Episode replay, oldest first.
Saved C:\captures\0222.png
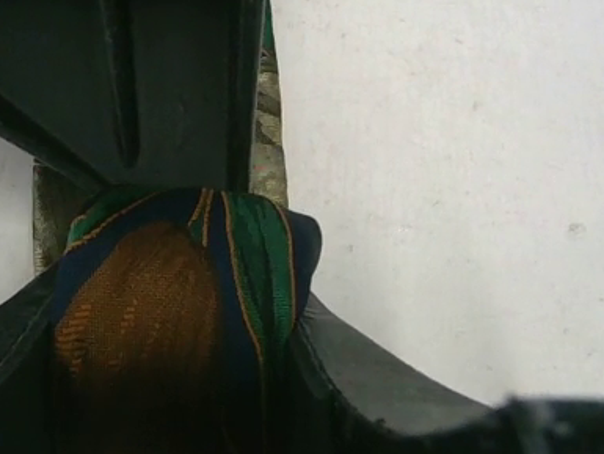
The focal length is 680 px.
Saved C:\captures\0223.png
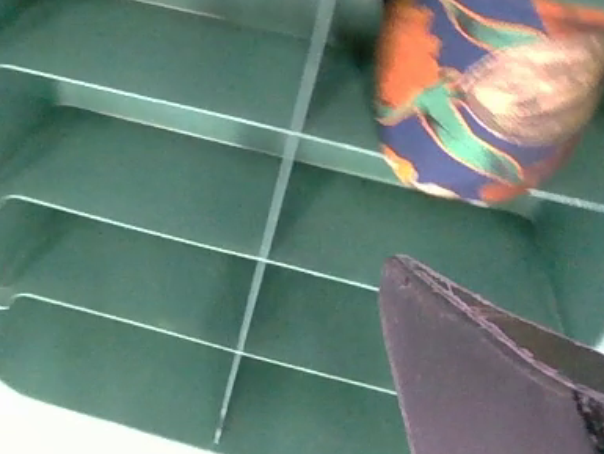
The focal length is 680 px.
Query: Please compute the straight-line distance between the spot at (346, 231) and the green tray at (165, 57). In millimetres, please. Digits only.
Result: 102
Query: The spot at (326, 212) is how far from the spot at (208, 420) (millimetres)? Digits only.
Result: 114
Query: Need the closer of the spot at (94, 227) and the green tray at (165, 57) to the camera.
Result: green tray at (165, 57)
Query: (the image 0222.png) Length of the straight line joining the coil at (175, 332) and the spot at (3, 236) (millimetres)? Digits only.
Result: 70
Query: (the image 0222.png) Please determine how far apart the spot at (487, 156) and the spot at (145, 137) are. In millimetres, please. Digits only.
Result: 107
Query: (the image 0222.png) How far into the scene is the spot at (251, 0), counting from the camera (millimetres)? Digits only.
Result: 98
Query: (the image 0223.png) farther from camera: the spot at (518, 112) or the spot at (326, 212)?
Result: spot at (326, 212)
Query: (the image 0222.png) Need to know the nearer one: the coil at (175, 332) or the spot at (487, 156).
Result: coil at (175, 332)
